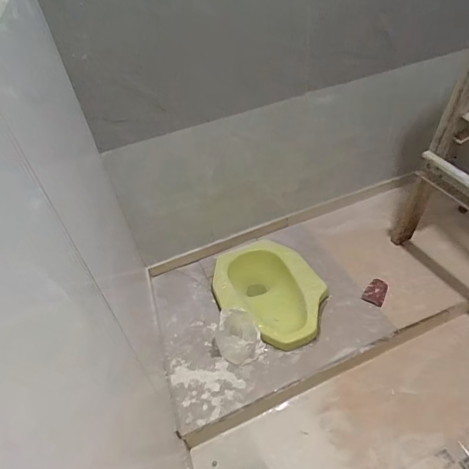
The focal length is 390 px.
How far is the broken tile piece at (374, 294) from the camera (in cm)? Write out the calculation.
Endpoints: (381, 279), (370, 303)
Physical size ≈ 9.1 cm
Size in the image = √((381 - 370)² + (303 - 279)²) = 26 px
Distance = focal length · physical size / size in the image = 390 · 9.1 / 26 = 136.5 cm
